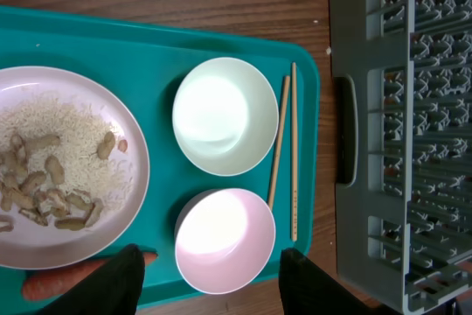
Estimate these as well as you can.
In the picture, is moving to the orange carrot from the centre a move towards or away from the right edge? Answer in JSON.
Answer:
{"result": "away from"}
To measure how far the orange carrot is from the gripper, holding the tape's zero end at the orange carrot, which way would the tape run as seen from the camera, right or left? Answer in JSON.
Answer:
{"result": "right"}
